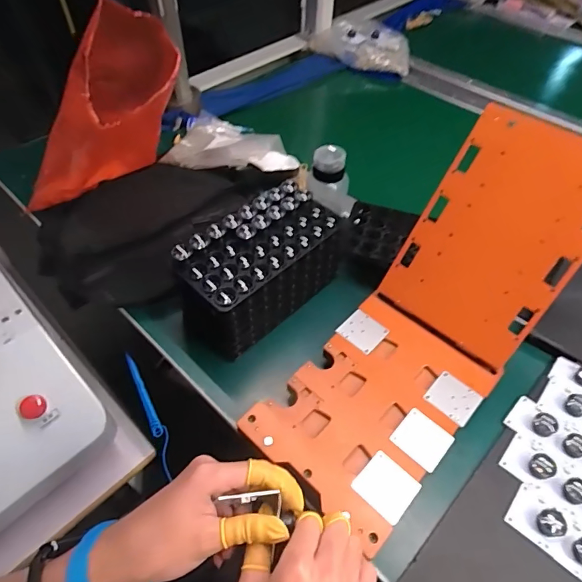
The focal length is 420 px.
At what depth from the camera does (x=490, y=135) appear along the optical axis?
437 mm

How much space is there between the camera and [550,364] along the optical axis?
0.505 meters

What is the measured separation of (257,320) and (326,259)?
12.0 centimetres

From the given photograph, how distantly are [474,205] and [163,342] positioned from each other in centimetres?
39.4

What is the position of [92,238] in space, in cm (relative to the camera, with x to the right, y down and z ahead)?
(-27.2, -7.2, 57.6)

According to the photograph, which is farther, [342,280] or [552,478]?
[342,280]

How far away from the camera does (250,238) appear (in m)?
0.476

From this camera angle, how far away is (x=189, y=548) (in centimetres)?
29.8

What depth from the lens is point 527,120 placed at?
422 millimetres

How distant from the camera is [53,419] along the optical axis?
55.0 cm

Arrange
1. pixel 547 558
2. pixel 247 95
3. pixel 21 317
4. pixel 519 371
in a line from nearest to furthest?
pixel 547 558, pixel 519 371, pixel 21 317, pixel 247 95

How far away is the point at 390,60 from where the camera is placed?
3.066 feet

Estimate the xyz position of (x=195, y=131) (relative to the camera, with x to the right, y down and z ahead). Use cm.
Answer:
(-17.1, -28.5, 74.9)

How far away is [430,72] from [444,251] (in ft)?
2.207

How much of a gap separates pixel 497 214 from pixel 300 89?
63.6 cm

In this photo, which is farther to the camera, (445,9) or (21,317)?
(445,9)

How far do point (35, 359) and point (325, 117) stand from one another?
2.420 ft

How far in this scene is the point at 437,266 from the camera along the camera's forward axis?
477mm

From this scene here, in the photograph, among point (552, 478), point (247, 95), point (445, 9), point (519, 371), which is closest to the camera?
point (552, 478)

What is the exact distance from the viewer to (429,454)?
40.3 centimetres

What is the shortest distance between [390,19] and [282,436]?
1.195 m

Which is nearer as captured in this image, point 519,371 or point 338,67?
point 519,371

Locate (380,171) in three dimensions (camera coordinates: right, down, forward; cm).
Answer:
(20.2, -27.1, 95.5)
